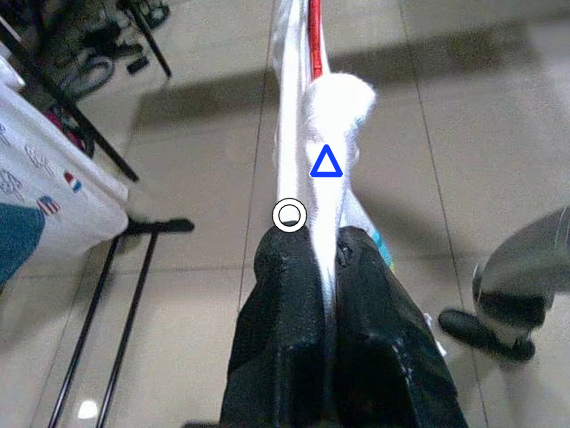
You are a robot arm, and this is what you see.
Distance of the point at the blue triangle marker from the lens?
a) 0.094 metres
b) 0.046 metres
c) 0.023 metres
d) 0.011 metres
a) 0.094 metres
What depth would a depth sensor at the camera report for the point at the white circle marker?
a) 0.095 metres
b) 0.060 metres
a) 0.095 metres
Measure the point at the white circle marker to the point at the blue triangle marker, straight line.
0.017 metres
